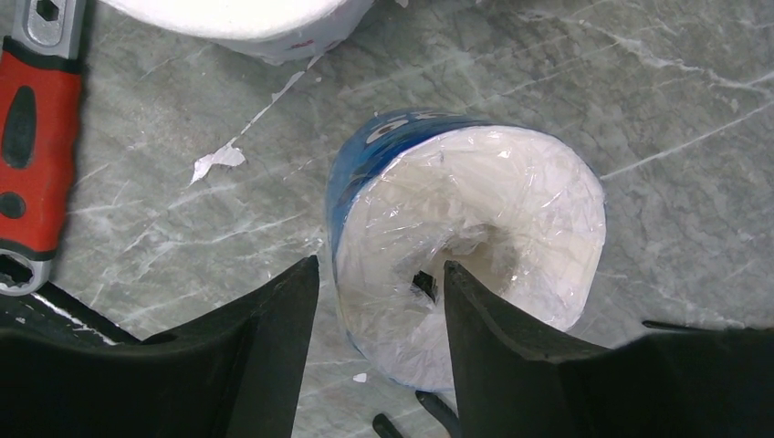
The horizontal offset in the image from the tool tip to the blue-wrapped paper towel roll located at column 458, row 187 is 0.028 meters right.
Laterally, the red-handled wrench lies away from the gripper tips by 0.159 meters left.
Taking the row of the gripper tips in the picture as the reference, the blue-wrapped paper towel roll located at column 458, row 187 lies above it.
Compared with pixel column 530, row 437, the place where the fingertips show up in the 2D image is higher.
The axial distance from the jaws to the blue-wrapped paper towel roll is 0.015 meters.
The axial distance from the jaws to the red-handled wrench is 0.089 meters.
